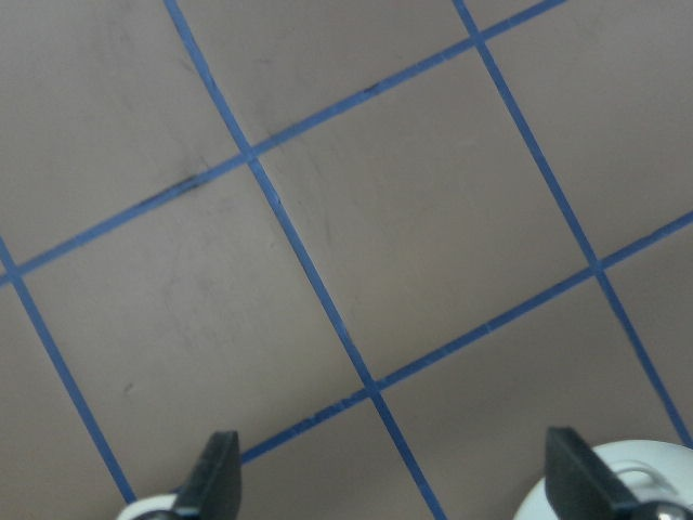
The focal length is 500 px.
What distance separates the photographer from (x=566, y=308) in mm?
465

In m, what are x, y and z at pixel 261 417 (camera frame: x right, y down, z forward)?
(-0.081, 0.143, 0.453)

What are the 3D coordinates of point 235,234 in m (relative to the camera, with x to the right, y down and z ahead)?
(-0.105, -0.023, 0.457)

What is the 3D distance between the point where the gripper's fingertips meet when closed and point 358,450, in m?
0.32

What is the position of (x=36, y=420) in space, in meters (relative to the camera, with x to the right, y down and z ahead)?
(-0.282, 0.145, 0.447)

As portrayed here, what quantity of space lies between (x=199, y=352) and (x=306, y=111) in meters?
0.24

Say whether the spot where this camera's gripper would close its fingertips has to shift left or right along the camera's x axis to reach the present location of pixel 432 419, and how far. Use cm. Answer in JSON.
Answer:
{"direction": "right", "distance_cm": 6.3}

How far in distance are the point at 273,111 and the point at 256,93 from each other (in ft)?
0.07

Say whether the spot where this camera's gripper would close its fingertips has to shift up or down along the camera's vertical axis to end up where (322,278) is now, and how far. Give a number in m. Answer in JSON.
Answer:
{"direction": "up", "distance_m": 0.040}

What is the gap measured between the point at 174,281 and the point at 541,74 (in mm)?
391

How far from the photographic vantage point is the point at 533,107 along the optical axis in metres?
0.47

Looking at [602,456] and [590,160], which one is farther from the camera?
[590,160]

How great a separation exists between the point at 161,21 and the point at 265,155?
0.512ft

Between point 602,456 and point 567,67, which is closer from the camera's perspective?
point 602,456

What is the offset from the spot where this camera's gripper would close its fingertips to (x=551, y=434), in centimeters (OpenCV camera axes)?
(4.5, -0.9, -1.9)

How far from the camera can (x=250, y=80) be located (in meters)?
0.46

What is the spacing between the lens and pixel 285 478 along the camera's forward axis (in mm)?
452

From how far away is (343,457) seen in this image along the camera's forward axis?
455 millimetres

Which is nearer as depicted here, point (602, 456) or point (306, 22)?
point (602, 456)

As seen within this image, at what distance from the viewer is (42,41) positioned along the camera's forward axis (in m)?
0.46

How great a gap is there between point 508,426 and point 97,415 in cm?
37.2

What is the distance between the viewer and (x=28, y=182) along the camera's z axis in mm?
452

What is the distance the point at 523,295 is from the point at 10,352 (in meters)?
0.47

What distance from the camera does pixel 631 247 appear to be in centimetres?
46.8

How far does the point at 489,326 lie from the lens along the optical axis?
0.46 metres
